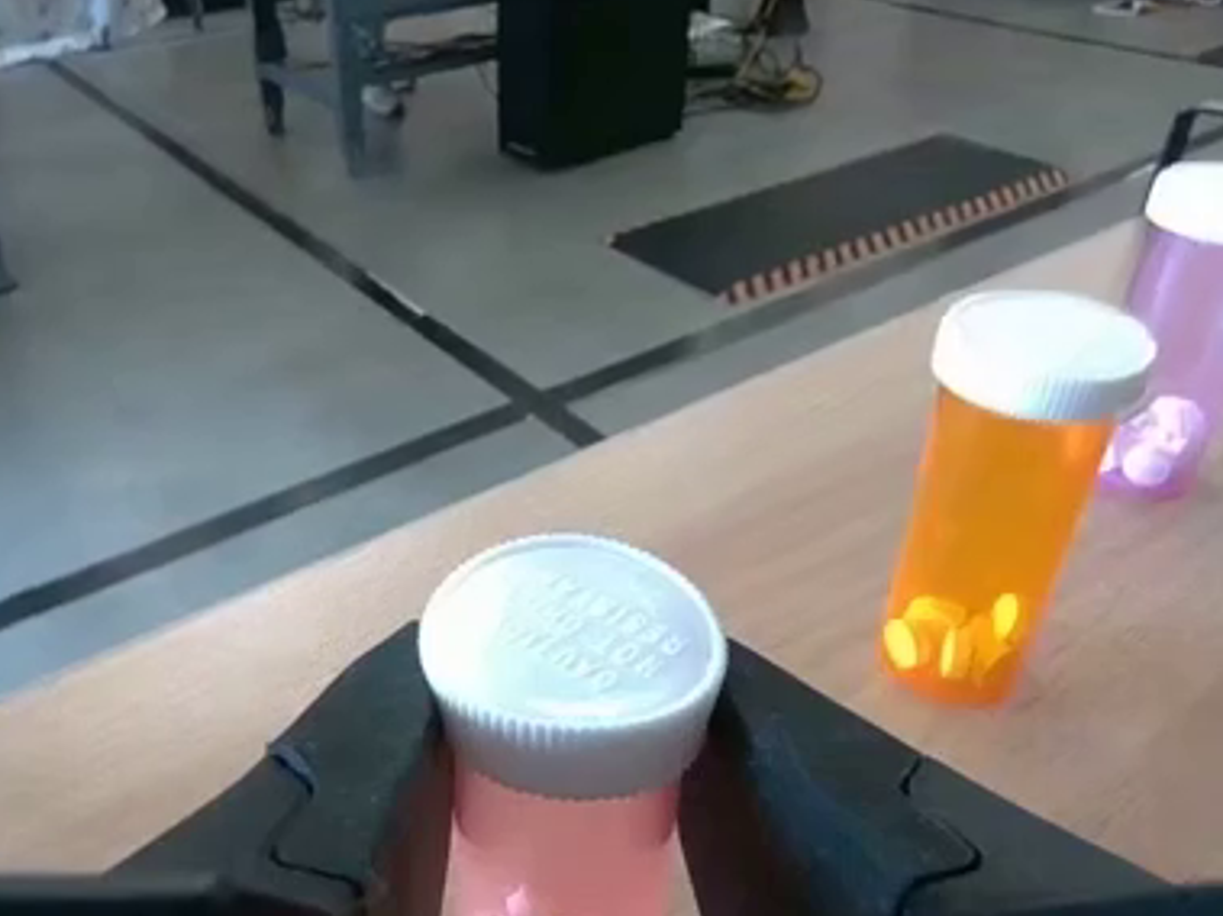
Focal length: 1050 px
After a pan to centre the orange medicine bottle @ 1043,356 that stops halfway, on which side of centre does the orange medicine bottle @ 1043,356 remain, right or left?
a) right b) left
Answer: a) right
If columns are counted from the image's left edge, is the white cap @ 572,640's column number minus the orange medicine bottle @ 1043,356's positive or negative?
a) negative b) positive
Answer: a) negative
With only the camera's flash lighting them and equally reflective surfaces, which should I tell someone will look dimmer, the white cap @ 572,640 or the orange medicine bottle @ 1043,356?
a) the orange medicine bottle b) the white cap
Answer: a) the orange medicine bottle
